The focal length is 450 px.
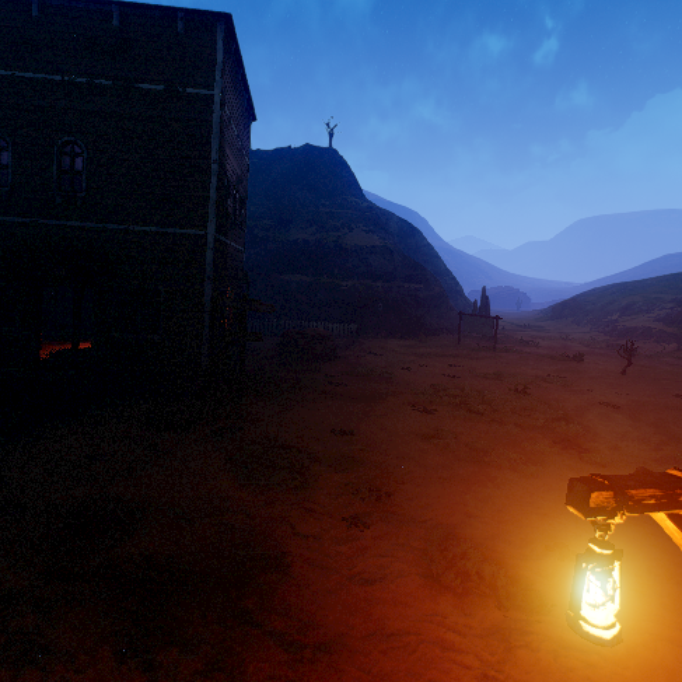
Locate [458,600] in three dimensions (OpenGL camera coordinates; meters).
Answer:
(1.48, -3.26, -6.00)

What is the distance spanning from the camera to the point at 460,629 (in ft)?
18.1

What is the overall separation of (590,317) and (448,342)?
28.6 m

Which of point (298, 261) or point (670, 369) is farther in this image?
point (298, 261)

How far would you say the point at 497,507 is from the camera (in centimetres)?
855

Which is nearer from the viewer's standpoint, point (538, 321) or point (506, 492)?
point (506, 492)

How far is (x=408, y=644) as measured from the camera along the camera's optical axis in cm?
525

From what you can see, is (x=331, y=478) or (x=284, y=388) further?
(x=284, y=388)

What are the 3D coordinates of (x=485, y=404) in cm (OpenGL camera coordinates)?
(494, -211, -1572)

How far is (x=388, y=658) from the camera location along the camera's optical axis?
5033 millimetres

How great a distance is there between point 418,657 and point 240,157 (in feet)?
55.5

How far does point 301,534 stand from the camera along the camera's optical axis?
7190mm

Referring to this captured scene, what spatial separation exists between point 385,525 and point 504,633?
242 centimetres

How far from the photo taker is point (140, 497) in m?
7.78

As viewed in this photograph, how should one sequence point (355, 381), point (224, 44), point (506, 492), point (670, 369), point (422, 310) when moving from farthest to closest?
point (422, 310)
point (670, 369)
point (355, 381)
point (224, 44)
point (506, 492)

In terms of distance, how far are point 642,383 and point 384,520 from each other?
61.9 ft

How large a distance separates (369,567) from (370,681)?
5.87 feet

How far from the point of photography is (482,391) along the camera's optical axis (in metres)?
17.4

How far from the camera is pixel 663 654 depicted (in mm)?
5397

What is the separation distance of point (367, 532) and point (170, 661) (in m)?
3.35

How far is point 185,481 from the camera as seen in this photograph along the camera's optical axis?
8566 millimetres

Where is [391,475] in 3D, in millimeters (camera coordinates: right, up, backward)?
(1034, -2745, -9555)

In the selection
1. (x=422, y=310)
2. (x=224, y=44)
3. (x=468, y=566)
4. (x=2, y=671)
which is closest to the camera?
(x=2, y=671)
